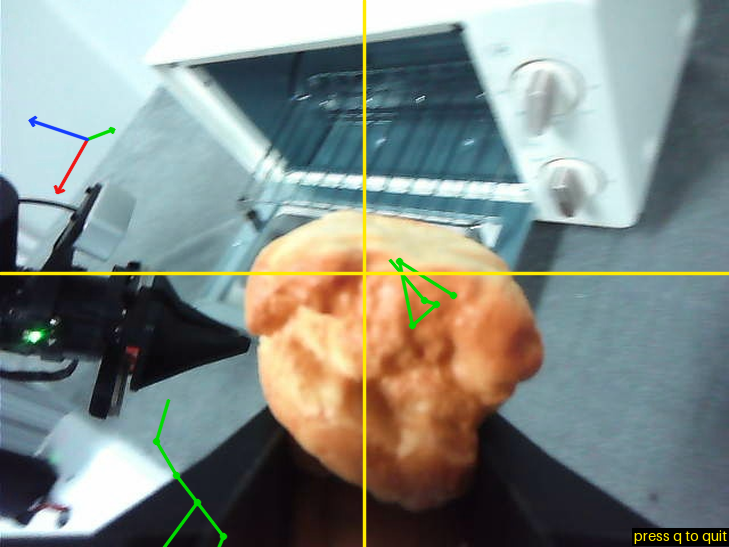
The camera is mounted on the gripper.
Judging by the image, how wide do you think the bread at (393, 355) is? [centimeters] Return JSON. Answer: {"value_cm": 4.7}
